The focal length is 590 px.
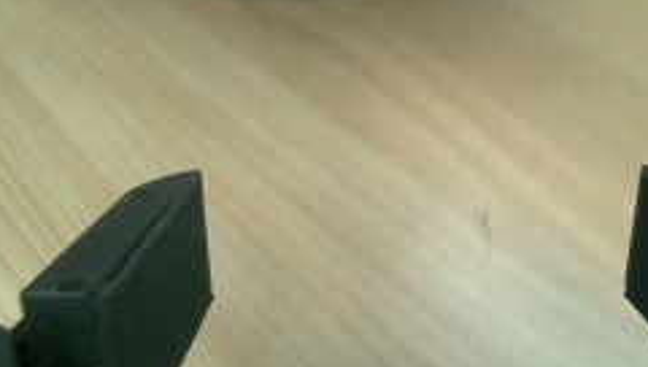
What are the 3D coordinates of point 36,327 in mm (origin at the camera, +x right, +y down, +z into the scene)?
(-31, 16, 67)

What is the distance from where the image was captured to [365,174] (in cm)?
16.3

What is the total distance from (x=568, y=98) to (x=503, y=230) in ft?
0.18

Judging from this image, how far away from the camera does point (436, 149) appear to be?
0.17 m

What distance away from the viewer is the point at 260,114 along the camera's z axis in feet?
0.57

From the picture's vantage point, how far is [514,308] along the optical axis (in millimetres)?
144

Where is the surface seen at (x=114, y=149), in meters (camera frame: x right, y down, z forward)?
(-0.057, -0.009, 0.165)

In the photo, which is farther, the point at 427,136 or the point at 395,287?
the point at 427,136

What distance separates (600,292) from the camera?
14.6cm

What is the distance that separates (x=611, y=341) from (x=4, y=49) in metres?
0.19

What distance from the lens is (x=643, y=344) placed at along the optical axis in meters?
0.14

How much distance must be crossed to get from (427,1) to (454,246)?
94mm

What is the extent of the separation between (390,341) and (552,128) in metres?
0.08

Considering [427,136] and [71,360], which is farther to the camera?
[427,136]

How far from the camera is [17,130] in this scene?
0.552 ft

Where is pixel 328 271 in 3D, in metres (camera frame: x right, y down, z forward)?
(0.001, 0.022, 0.148)

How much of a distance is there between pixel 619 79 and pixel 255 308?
0.14m

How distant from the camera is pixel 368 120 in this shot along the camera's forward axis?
17.3cm

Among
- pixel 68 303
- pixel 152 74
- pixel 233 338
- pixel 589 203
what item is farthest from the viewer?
pixel 152 74

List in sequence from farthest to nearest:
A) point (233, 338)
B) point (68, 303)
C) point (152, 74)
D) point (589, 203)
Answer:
point (152, 74) → point (589, 203) → point (233, 338) → point (68, 303)

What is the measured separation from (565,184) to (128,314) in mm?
130

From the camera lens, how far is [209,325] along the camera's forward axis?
14.1 centimetres

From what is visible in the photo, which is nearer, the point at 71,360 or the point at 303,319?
the point at 71,360
